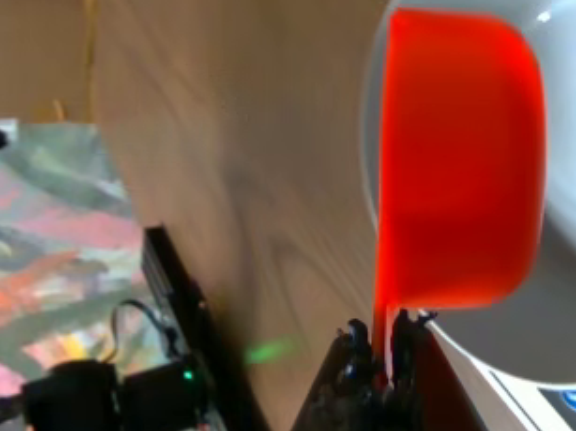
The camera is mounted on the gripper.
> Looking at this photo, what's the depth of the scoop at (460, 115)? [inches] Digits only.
4.2
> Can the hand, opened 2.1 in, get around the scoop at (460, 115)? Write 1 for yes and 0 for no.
1
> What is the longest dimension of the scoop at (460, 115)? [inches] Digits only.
2.2
